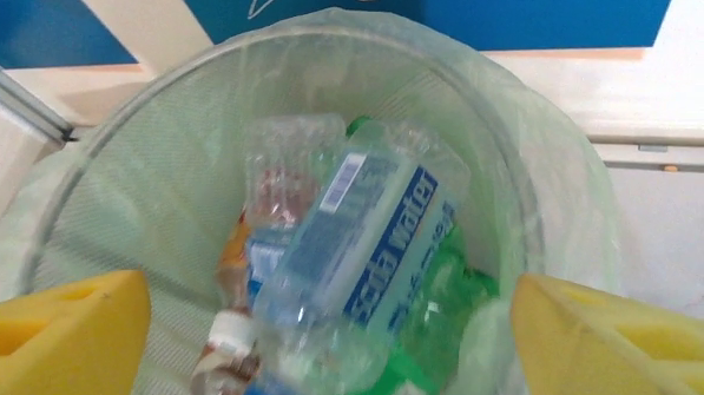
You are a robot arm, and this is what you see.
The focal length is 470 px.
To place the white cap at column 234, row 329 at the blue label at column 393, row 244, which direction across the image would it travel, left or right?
right
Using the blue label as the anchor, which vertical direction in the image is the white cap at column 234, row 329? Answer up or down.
down
